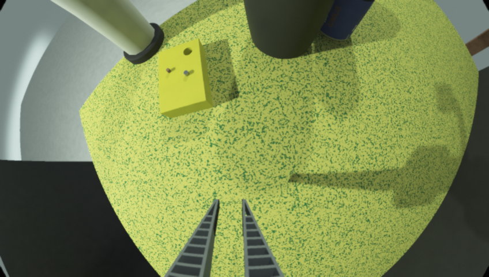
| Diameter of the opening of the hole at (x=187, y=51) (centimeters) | 1.5 cm |
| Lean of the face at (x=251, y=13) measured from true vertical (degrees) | 2° |
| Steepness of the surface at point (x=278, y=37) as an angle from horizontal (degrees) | 87° |
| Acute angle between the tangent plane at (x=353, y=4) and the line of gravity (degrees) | 0° |
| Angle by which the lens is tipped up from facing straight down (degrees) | 7° |
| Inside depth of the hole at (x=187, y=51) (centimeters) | 1.1 cm |
